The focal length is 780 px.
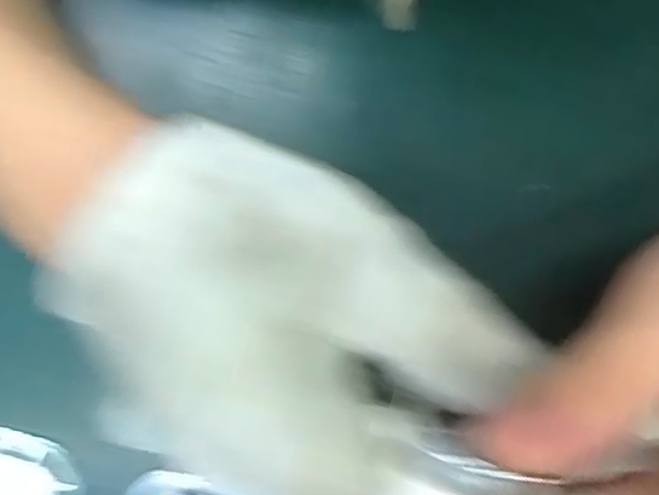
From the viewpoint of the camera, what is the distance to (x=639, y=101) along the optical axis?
12.38 inches

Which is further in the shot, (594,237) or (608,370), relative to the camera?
(594,237)

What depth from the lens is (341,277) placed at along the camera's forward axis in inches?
6.82

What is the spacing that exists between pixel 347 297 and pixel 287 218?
0.073 feet

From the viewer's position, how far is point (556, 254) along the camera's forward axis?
32.4 cm

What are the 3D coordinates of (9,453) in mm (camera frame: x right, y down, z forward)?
(-113, 73, 276)

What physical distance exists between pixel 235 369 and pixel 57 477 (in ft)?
0.456

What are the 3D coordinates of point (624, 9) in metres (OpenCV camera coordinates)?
(0.120, -0.096, 0.313)

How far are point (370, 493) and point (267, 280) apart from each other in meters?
0.052

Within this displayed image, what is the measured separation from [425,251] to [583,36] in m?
0.187

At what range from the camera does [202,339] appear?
177 mm

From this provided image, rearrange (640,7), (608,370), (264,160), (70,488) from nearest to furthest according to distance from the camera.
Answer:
(608,370) → (264,160) → (70,488) → (640,7)

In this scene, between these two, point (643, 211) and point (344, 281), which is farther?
point (643, 211)

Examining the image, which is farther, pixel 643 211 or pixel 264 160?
pixel 643 211

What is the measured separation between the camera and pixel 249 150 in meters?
0.182

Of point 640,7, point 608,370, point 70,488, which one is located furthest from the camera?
point 640,7

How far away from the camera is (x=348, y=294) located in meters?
0.174

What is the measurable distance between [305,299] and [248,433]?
33 millimetres

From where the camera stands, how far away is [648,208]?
0.312 metres

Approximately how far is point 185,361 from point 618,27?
0.233 meters

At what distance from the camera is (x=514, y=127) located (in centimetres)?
33.3

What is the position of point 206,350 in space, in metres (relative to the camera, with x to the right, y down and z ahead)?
(-0.028, 0.024, 0.177)

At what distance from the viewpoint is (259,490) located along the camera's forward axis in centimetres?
17.4
